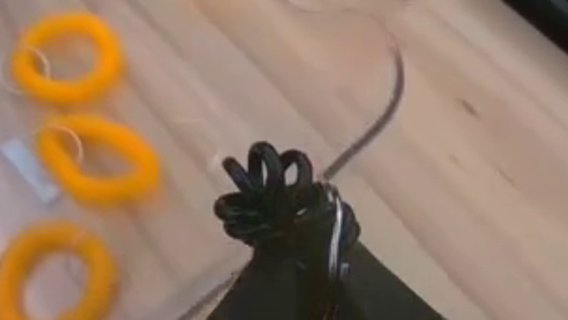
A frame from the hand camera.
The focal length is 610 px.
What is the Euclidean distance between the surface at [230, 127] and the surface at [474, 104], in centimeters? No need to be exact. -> Close to 12 cm.
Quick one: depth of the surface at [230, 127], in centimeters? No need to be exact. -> It's 29 cm away.
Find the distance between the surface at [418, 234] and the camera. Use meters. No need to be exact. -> It's 0.27 m away.
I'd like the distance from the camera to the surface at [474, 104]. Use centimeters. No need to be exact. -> It's about 31 cm away.
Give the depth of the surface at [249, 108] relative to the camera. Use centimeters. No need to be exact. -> About 30 cm from the camera.
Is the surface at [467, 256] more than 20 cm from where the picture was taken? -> yes
